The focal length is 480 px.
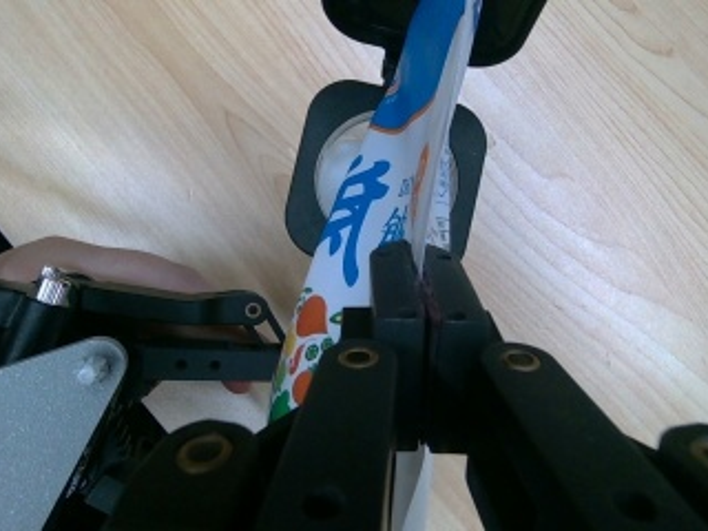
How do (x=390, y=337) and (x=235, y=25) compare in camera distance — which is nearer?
(x=390, y=337)

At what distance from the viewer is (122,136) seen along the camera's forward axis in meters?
0.28

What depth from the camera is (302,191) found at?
19.3cm

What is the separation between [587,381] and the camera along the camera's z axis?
0.27 m

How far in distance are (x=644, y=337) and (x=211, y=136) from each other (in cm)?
27.6

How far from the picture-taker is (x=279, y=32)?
0.911ft

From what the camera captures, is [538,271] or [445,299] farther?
[538,271]

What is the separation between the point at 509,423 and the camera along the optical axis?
6.4 cm

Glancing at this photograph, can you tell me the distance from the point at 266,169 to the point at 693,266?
0.26 meters

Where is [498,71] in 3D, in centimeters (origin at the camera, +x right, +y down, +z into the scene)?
(8.5, -11.3, 27.7)

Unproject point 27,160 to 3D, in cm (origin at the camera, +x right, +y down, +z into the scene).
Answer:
(-18.3, -5.9, 27.5)

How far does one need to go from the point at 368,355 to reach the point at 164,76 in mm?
260

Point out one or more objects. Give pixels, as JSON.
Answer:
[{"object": "film", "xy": [390, 167]}]

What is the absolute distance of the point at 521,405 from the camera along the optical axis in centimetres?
6.3

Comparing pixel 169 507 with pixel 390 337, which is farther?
pixel 390 337

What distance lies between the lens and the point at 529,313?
27.3 cm

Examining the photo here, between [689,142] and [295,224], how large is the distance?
24.4cm

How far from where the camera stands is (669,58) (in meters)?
0.28
